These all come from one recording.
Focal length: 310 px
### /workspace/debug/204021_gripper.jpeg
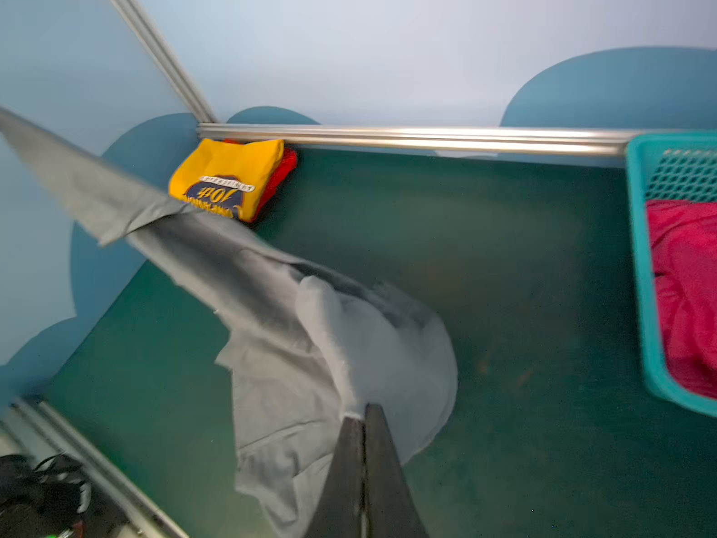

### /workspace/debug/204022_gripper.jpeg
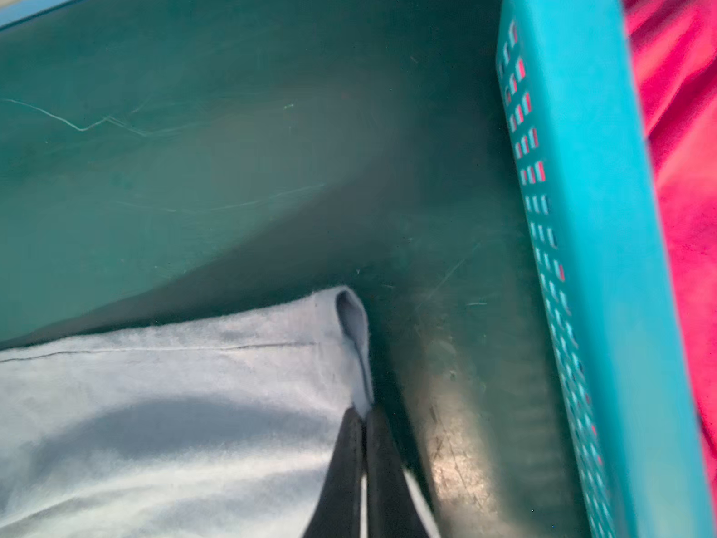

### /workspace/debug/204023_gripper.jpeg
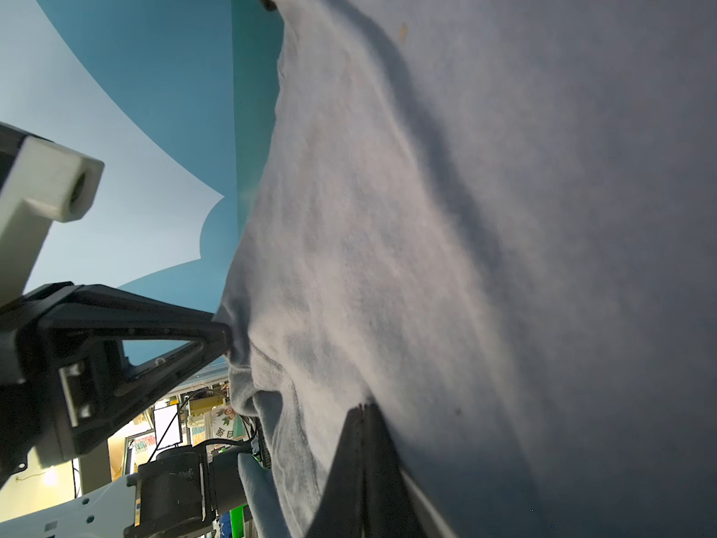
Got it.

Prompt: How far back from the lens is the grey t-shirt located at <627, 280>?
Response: 1.7 inches

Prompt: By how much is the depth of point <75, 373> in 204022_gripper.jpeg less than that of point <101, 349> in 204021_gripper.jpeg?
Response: 19.1 inches

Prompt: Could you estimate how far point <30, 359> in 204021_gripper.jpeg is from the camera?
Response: 25.4 inches

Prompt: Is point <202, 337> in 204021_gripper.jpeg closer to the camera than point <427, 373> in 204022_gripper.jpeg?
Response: no

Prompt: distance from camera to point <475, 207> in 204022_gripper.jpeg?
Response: 5.6 inches

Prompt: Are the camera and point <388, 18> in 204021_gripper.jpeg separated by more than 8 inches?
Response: yes

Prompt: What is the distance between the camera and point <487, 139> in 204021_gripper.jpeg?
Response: 20.8 inches

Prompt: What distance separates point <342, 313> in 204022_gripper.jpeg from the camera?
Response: 5.4 inches

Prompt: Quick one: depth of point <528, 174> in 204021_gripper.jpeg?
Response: 22.0 inches

